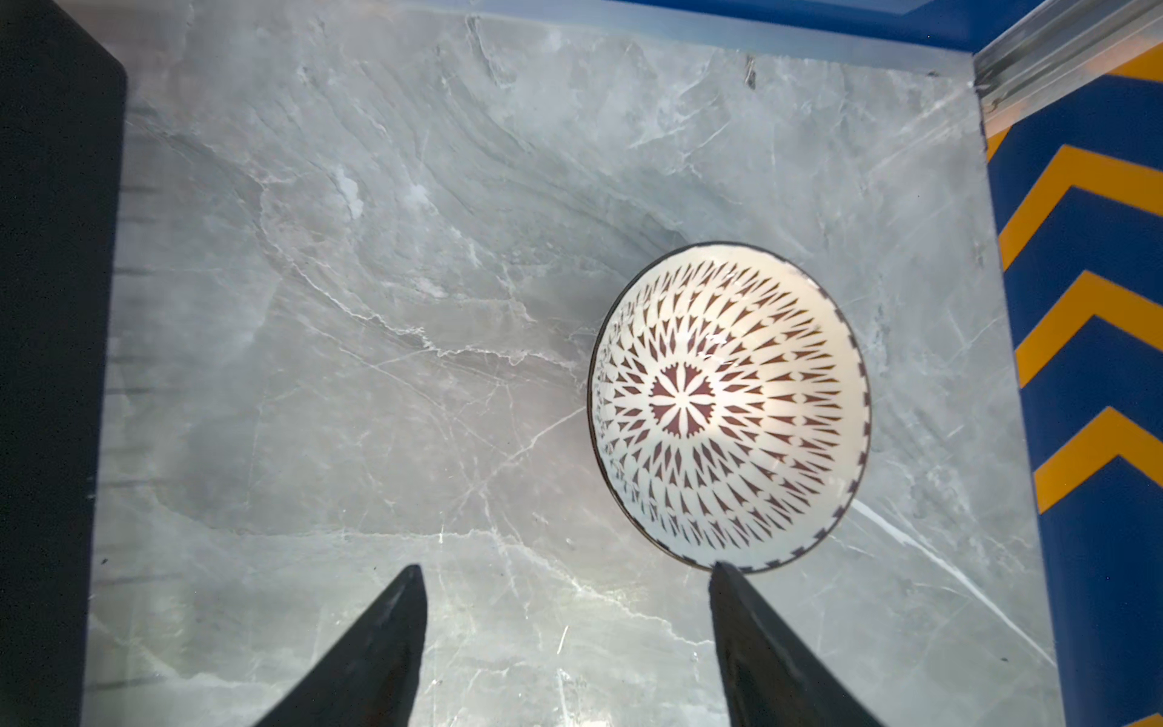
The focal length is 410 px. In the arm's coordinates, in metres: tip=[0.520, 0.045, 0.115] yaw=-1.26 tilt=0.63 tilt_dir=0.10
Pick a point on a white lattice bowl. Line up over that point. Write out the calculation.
White lattice bowl: at (733, 415)
Going straight down, the gripper lands at: (532, 499)
Error right in the image: about 0.095 m
Error up in the image: about 0.037 m
Image right, in the arm's axes = (cos(yaw), sin(yaw)) = (cos(-1.26), sin(-1.26)) = (0.306, -0.952)
Image up, in the arm's axes = (-sin(yaw), cos(yaw)) = (0.952, 0.306)
Move = error right * image right + error up * image up = 0.095 * (0.306, -0.952) + 0.037 * (0.952, 0.306) = (0.064, -0.079) m
New position = tip + move = (0.520, 0.045) + (0.064, -0.079) = (0.584, -0.034) m
Distance to move = sqrt(0.064^2 + (-0.079)^2) = 0.102 m
Lined up to begin with (within 0.02 m)? 0.102 >= 0.02, so no
